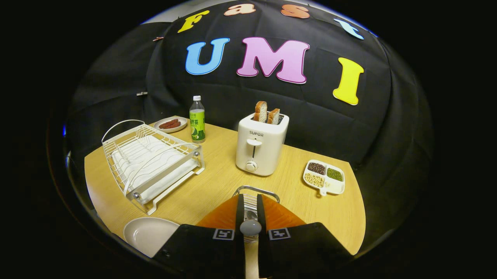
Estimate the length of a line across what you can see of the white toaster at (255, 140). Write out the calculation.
Actual size: about 12.1 cm
Endpoints: (238, 137), (282, 147)
Size in the image = sqrt((282 - 238)^2 + (147 - 137)^2) = 45 px
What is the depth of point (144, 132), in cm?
43.8
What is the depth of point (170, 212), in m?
0.197
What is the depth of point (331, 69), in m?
0.438
